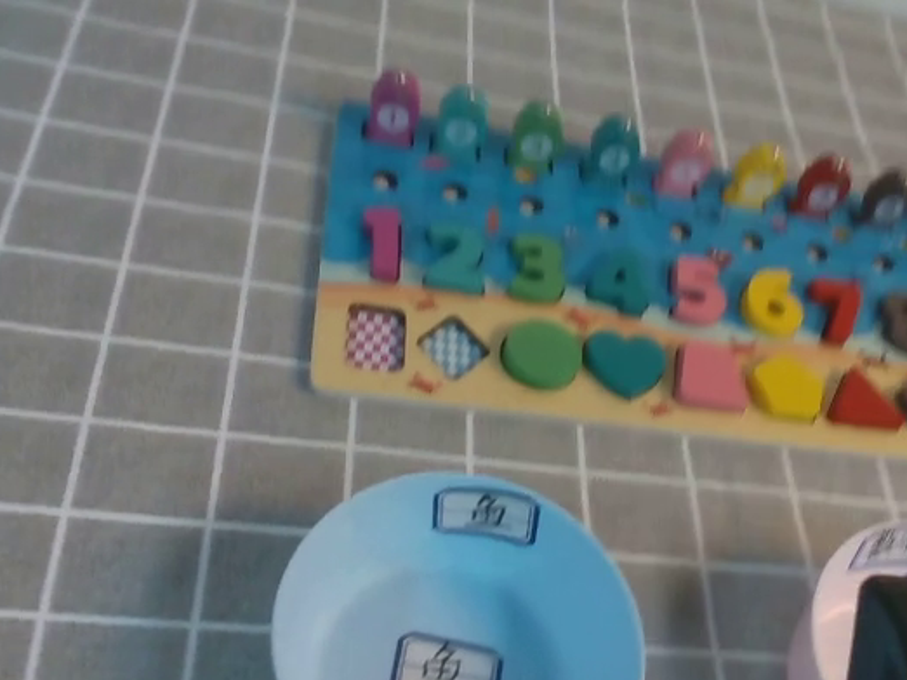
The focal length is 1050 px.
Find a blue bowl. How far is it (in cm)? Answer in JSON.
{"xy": [461, 635], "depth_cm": 39.5}
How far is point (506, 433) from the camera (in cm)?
45.8
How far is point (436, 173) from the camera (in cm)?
54.6
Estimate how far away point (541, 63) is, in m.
0.646
